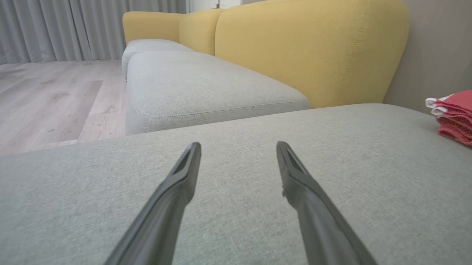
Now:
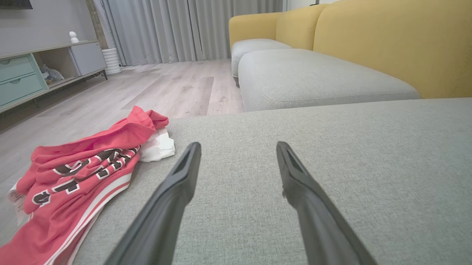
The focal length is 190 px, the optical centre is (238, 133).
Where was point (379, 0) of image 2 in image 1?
[269, 6]
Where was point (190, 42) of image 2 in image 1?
[73, 37]
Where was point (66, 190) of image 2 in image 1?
out of view
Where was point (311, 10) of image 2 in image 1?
[210, 14]
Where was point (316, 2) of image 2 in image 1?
[216, 7]
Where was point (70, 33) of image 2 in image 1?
out of view
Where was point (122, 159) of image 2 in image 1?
out of view
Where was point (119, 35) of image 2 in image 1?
out of view
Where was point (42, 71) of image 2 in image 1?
out of view
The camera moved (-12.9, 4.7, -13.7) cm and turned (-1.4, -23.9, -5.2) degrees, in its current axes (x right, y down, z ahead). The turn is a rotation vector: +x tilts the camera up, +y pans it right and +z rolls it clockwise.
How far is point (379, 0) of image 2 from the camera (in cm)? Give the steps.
Same point in image 1: (269, 6)
Lens distortion: too large to triangulate
Depth by eye ≈ 84.3 cm
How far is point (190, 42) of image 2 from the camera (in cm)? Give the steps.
Same point in image 1: (73, 37)
Lens distortion: too large to triangulate
Depth by eye ≈ 341.6 cm
